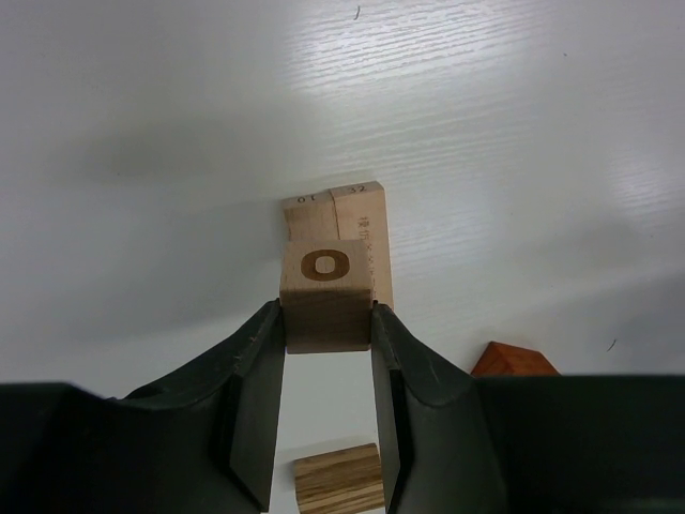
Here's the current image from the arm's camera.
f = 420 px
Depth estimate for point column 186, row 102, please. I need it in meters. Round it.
about 0.18 m
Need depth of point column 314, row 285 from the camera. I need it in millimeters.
about 133 mm
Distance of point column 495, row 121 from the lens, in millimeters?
about 206 mm
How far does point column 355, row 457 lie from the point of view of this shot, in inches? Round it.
about 11 in
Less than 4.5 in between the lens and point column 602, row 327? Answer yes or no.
no
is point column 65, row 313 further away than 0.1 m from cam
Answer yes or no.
yes
